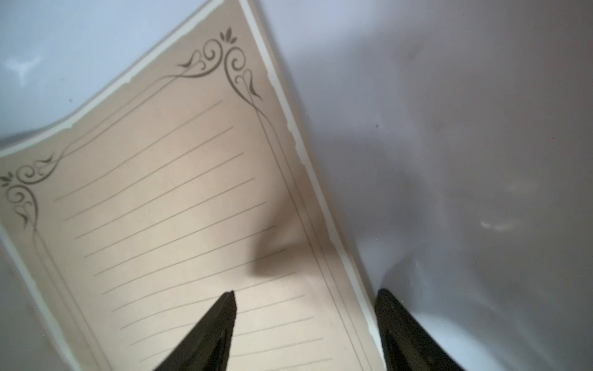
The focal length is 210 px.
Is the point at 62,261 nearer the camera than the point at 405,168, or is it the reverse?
The point at 405,168
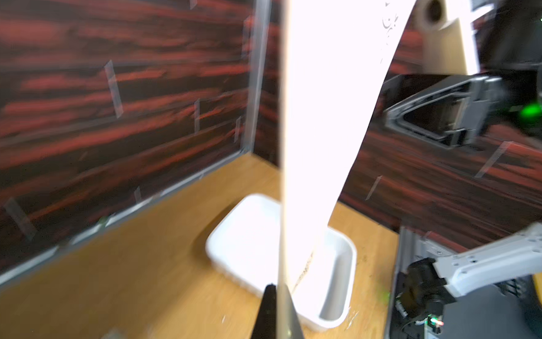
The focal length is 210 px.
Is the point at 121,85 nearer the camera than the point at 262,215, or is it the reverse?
The point at 121,85
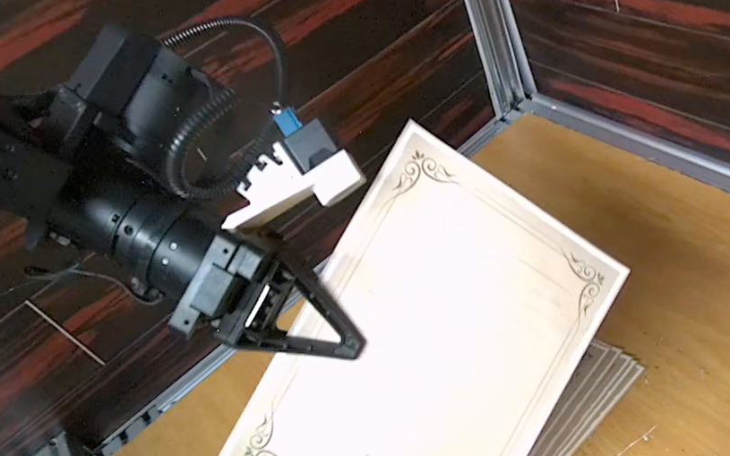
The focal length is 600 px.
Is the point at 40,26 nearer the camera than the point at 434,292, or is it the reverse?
The point at 434,292
